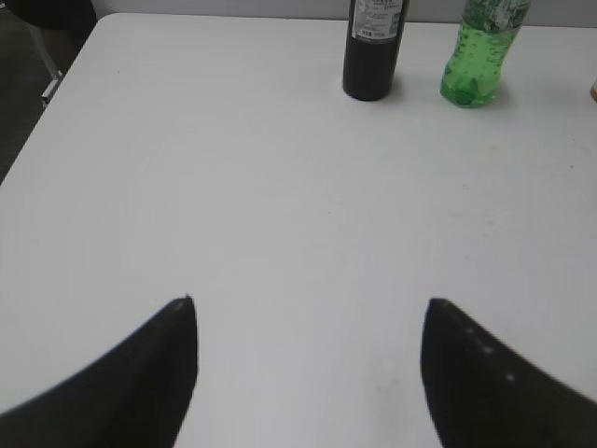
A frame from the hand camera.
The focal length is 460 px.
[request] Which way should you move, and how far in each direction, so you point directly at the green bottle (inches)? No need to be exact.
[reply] 7 inches right and 3 inches up should do it.
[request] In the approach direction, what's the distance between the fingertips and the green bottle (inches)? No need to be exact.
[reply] Roughly 15 inches ahead of the tips.
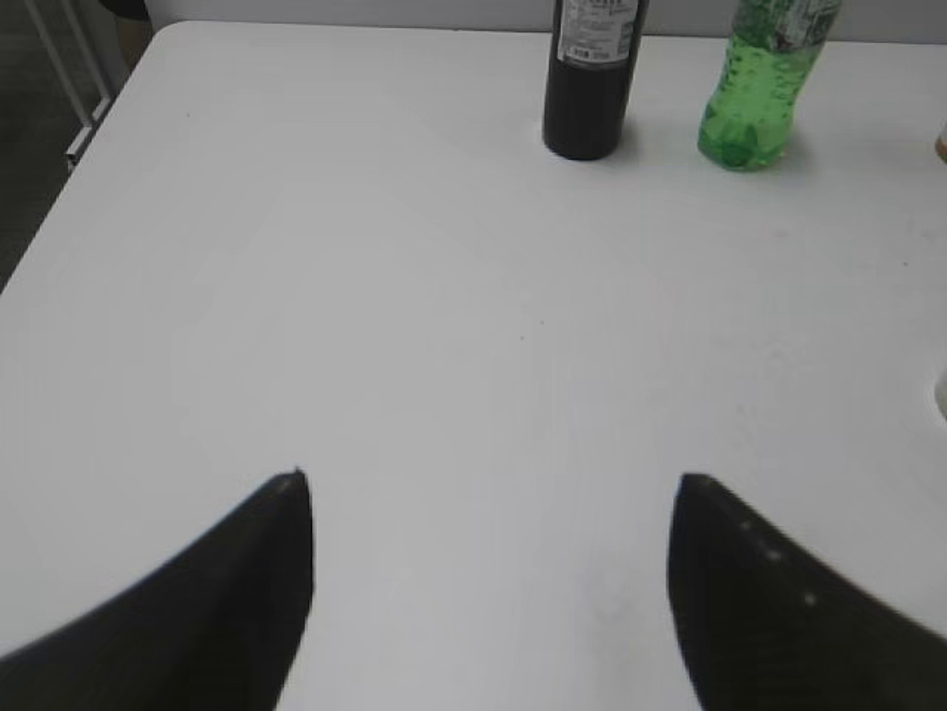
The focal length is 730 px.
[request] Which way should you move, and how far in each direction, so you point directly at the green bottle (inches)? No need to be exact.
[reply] 7 inches right and 3 inches up should do it.
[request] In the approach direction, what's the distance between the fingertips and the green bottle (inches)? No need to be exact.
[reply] Roughly 15 inches ahead of the tips.
